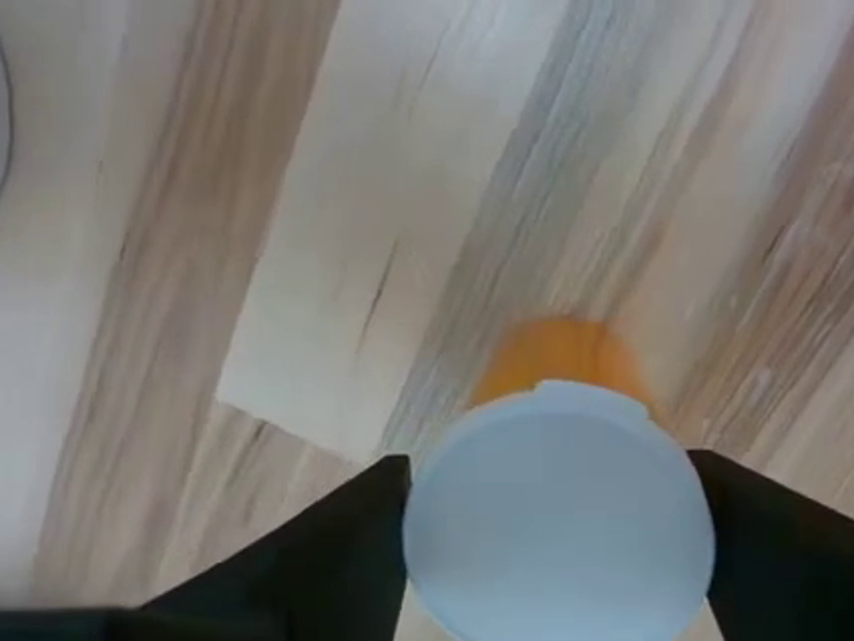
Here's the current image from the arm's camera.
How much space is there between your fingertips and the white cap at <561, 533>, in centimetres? 2.4 centimetres
